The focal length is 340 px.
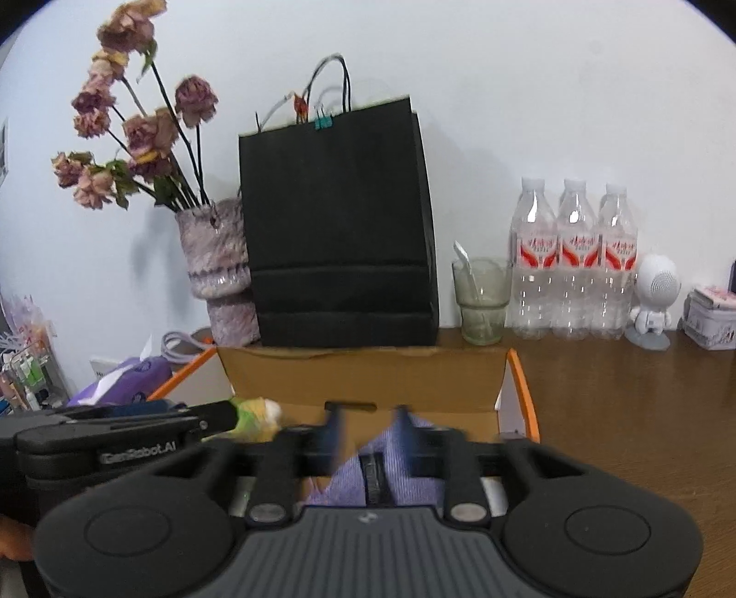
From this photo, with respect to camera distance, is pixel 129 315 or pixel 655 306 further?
pixel 129 315

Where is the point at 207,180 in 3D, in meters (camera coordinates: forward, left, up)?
(0.554, 0.308, 0.287)

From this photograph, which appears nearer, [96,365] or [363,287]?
[363,287]

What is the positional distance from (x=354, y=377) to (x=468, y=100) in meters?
0.408

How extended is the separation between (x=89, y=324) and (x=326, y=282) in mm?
1028

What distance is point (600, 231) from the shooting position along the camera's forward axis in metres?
0.376

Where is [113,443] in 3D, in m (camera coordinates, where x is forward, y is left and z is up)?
(0.102, 0.101, -0.044)

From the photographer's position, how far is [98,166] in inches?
14.02

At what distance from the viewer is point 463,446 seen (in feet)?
0.278

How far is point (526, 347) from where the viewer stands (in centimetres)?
44.0

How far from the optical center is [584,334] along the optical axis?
446 millimetres

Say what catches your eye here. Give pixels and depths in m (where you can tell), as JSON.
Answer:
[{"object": "cardboard box", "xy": [359, 372], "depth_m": 0.343}, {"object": "bench", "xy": [620, 414], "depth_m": 0.283}, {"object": "purple cloth", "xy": [413, 483]}]

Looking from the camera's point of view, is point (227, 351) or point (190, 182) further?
point (190, 182)

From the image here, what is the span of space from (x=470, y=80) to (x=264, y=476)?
522 millimetres

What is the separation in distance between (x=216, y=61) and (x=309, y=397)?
620 millimetres

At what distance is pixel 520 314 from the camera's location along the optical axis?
461 millimetres

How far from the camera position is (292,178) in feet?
1.340

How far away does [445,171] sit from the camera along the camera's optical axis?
44.9cm
